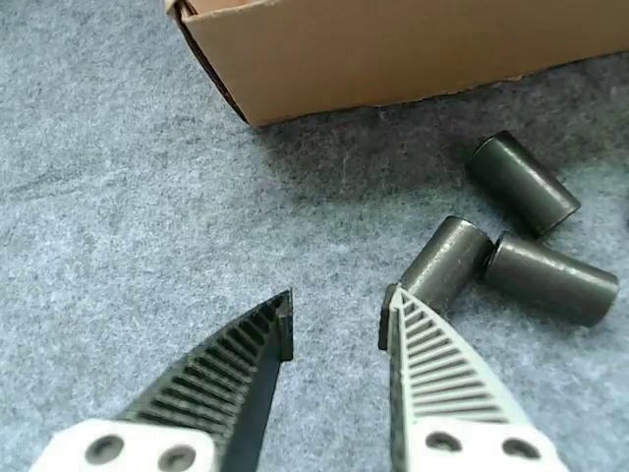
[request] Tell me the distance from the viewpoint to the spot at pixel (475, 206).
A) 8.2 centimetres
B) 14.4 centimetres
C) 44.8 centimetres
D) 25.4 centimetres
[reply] B
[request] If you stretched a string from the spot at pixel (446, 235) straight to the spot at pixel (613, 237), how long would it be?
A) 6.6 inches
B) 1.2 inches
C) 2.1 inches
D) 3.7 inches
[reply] C
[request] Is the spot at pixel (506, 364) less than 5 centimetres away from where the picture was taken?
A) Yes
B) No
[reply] B
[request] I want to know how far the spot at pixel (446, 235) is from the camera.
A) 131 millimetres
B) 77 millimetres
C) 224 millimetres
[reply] A
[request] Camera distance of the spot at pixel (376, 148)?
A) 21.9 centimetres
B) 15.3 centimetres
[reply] B
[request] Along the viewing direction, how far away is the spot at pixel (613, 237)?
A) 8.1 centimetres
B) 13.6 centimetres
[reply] B
